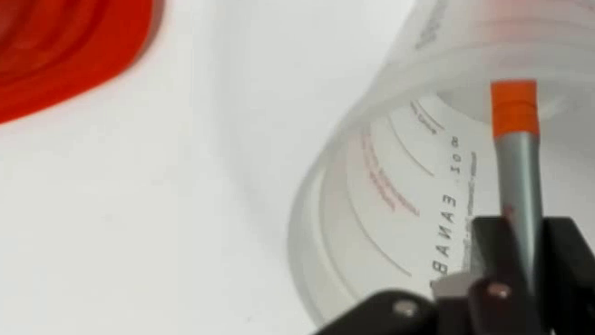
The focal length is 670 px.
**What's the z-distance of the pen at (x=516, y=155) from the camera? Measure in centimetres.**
It's roughly 15.1 centimetres from the lens.

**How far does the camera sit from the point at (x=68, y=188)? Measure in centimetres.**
It's about 29.8 centimetres away.

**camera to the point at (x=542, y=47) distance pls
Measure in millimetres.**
It's 128 millimetres away.

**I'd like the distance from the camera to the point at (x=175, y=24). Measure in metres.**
The point at (x=175, y=24) sits about 0.237 metres away.

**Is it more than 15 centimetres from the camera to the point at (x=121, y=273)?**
Yes.

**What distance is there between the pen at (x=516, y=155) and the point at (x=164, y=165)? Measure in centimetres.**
~16.3 centimetres

